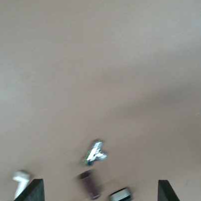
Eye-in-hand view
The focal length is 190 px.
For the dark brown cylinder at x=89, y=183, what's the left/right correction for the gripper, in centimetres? 4.2cm to the left.
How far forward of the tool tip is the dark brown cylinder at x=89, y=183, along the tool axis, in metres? 0.257m.
